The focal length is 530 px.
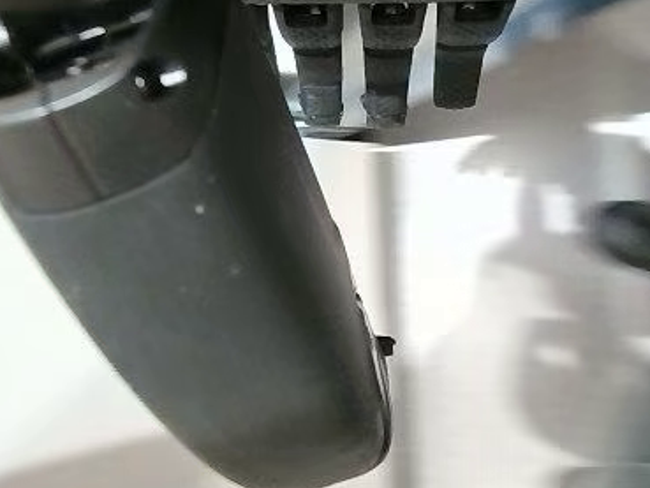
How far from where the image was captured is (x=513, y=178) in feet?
2.126

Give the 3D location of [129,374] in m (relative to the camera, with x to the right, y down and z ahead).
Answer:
(-0.024, 0.016, 0.067)

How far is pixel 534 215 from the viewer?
2.105 ft

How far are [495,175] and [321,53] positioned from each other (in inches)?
21.73

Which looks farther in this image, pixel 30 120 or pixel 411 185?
pixel 411 185

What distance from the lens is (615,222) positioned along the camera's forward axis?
0.596 metres

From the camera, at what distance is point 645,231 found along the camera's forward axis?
1.900 ft

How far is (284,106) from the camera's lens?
6.3 cm

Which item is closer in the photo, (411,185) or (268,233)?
(268,233)

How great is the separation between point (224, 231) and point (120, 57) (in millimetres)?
19

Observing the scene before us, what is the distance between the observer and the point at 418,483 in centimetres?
73.2

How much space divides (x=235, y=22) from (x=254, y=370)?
0.041m

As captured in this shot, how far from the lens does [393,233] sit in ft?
2.363

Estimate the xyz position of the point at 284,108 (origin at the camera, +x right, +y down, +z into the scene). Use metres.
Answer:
(-0.005, -0.016, 0.063)

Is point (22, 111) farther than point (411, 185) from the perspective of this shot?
No

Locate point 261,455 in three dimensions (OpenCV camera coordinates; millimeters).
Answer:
(-9, 30, 78)

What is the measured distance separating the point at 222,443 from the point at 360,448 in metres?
0.022

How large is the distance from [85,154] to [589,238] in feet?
2.156

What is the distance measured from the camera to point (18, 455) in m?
0.300

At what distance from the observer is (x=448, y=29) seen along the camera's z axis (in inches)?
5.27

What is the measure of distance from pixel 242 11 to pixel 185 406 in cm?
4.9
